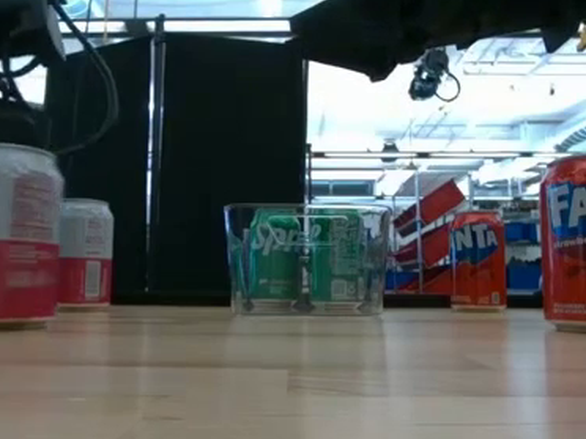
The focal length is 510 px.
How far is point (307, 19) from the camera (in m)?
0.36
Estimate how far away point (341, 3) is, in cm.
35.8
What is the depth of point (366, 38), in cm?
35.6
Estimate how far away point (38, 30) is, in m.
0.41
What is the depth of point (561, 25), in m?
0.39
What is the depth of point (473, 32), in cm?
38.5
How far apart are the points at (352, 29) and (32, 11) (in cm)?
25.0
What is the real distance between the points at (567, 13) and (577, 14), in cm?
0.7
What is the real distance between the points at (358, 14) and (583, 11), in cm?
17.5
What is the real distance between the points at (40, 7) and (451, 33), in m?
0.32
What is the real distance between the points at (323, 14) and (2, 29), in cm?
25.1
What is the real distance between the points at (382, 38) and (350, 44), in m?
0.07
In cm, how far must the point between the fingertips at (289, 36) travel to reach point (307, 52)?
2.8
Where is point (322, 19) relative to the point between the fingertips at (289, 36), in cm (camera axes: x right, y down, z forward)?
2.3, -0.1, -3.1
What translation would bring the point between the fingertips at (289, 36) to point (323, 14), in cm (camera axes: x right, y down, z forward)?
2.4, -0.4, -3.1
